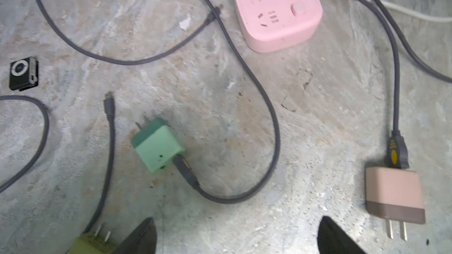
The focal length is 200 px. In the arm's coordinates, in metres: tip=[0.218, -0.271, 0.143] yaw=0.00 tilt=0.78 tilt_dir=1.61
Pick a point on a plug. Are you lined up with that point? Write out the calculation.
Plug: pixel (394, 195)
Spot straight below the gripper: (241, 199)
Offset right in the image ≈ 0.147 m
Offset up in the image ≈ 0.005 m
Image right, in the arm's axes = (cos(yaw), sin(yaw)) = (cos(0.00), sin(0.00)) = (1.000, 0.000)
Image up, in the arm's axes = (-sin(yaw), cos(yaw)) = (0.000, 1.000)
Move = offset right × image right + offset up × image up = 0.147 × (1.000, 0.000) + 0.005 × (0.000, 1.000) = (0.147, 0.005) m
Target = tip + move = (0.218, -0.271) + (0.147, 0.005) = (0.365, -0.266) m
Distance to move = √(0.147² + 0.005²) = 0.147 m
Lined up (within 0.02 m)? 0.147 ≥ 0.02, so no
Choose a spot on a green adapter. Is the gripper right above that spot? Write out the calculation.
Green adapter: pixel (156, 146)
Spot straight below the gripper: (241, 199)
Offset right in the image ≈ -0.089 m
Offset up in the image ≈ 0.051 m
Image right, in the arm's axes = (cos(yaw), sin(yaw)) = (cos(0.00), sin(0.00)) = (1.000, 0.000)
Image up, in the arm's axes = (-sin(yaw), cos(yaw)) = (0.000, 1.000)
Move = offset right × image right + offset up × image up = -0.089 × (1.000, 0.000) + 0.051 × (0.000, 1.000) = (-0.089, 0.051) m
Target = tip + move = (0.218, -0.271) + (-0.089, 0.051) = (0.129, -0.220) m
Distance to move = √((-0.089)² + 0.051²) = 0.103 m
Lined up (within 0.02 m)? 0.103 ≥ 0.02, so no
